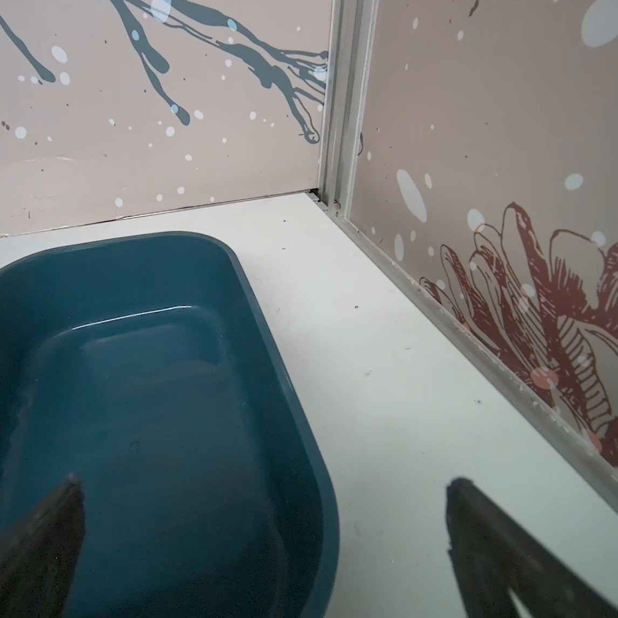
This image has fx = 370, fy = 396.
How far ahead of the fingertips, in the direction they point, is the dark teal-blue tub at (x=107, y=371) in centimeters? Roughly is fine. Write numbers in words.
Fourteen centimetres
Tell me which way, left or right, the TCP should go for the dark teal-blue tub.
Left
